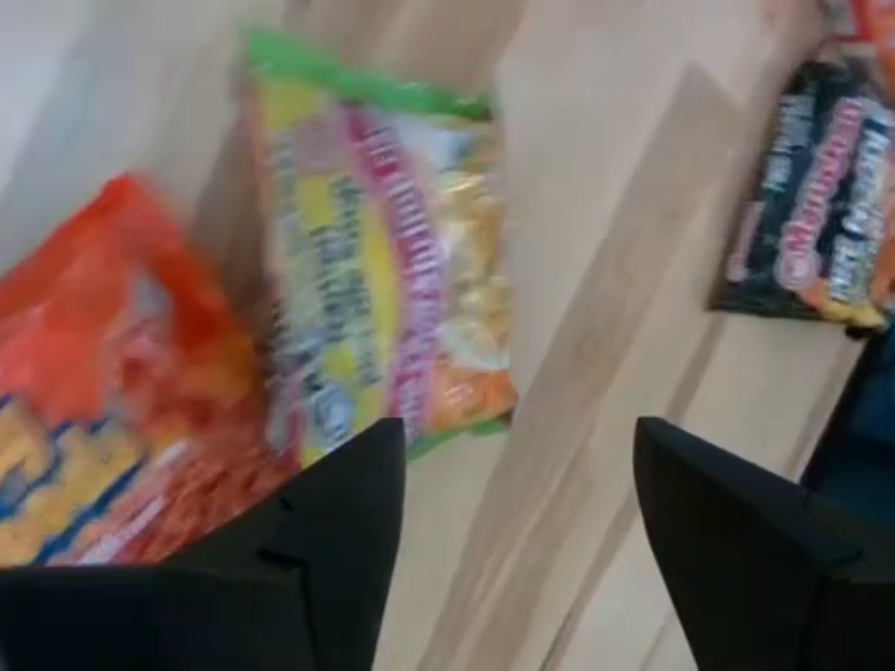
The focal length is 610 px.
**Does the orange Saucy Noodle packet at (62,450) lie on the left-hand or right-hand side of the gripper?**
left

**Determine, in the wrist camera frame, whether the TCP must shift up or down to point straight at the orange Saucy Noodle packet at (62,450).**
down

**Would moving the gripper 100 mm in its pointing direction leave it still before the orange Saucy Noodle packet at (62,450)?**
no

